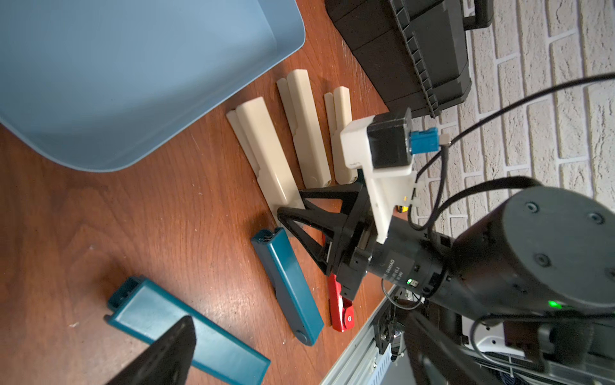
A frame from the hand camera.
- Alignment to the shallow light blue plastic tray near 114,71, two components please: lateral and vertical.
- Left: 134 mm, up: 94 mm.
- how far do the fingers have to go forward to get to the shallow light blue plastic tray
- 111 mm.
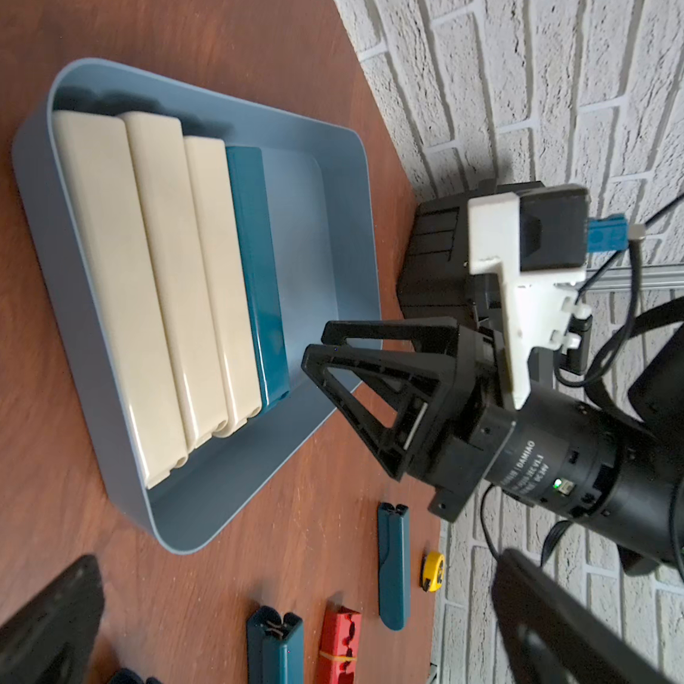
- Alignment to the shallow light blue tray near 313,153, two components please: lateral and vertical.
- Right: 8 mm, up: 63 mm.
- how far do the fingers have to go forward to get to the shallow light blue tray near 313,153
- 307 mm.
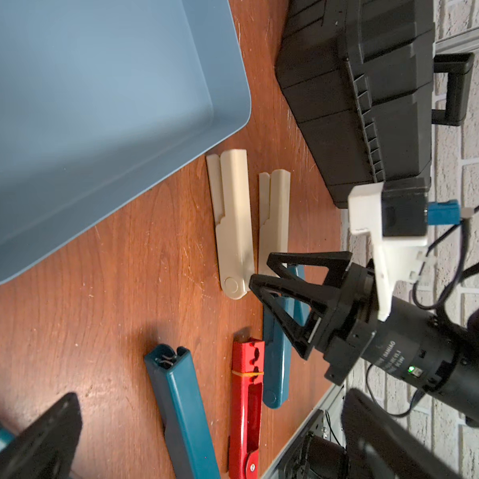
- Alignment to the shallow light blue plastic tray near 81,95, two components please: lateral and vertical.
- Left: 88 mm, up: 91 mm.
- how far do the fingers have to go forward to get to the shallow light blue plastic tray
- 135 mm.
